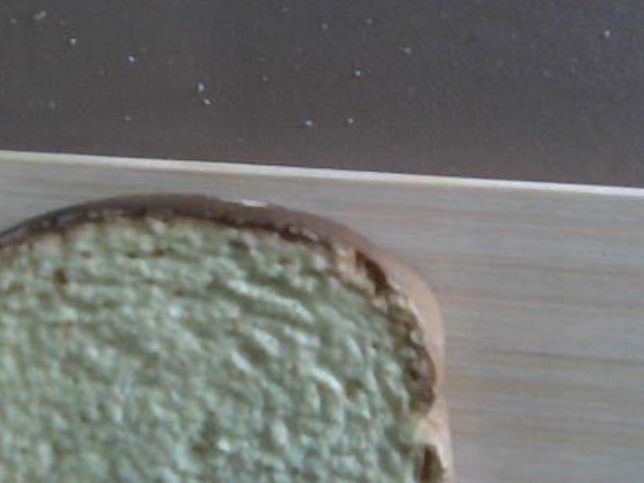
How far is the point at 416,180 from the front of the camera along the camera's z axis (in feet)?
0.514

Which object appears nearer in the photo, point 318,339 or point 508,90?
point 318,339

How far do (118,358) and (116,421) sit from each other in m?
0.012

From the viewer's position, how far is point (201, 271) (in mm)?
142

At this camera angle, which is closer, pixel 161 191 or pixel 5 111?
pixel 161 191

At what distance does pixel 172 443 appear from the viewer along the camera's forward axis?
14.5cm

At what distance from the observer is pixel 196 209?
0.142m

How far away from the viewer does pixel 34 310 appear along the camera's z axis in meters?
0.145

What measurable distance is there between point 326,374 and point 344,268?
0.067 ft

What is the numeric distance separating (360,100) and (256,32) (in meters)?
0.029

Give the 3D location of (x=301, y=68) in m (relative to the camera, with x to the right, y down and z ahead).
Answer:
(-0.005, -0.041, 0.173)

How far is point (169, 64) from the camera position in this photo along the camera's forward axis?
176 mm

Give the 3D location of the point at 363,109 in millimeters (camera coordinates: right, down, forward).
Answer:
(10, -31, 172)

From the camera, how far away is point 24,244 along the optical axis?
144 mm

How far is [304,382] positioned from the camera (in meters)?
0.142

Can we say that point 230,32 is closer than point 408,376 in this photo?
No

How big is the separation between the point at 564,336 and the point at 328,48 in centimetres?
8.3

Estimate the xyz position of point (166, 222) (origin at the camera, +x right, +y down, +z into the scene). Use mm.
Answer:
(-29, -4, 142)

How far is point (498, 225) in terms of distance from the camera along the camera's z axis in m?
0.155

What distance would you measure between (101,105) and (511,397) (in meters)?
0.116

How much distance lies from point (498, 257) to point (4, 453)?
0.348 feet
